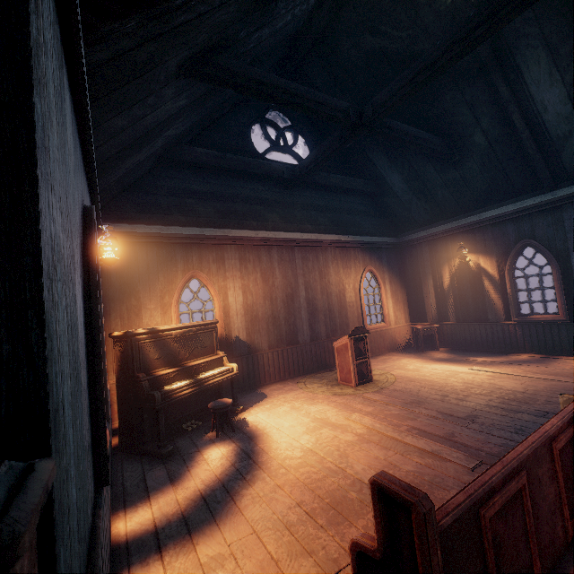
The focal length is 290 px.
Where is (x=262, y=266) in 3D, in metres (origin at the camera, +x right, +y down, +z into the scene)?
(-0.68, -0.56, 7.95)

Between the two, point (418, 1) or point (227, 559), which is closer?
point (227, 559)

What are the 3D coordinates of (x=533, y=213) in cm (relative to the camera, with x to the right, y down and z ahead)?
(654, -194, 763)

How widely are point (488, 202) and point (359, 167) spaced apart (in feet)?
13.4

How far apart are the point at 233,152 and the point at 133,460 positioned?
24.1 ft

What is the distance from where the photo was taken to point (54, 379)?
88 cm

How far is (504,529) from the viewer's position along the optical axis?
1.25 m

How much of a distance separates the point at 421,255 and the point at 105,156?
9774 millimetres

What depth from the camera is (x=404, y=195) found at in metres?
9.81

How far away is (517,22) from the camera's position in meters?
5.57

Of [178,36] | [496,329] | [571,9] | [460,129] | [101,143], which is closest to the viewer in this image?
[178,36]

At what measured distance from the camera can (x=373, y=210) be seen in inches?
420

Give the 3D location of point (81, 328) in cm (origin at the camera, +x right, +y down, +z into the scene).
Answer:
(-123, 25, 172)

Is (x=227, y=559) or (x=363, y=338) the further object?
(x=363, y=338)

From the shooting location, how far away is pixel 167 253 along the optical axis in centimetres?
670

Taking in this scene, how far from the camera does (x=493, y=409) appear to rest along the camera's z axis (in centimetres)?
458

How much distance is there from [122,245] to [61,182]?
558 centimetres

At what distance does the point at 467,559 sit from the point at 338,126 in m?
10.2

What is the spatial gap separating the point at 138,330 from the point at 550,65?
9.30 m

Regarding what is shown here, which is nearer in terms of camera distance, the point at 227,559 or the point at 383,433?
the point at 227,559

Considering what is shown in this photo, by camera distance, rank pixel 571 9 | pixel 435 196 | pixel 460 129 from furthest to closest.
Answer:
pixel 435 196
pixel 460 129
pixel 571 9

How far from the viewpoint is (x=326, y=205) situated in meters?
9.48

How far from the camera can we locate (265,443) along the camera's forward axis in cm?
426
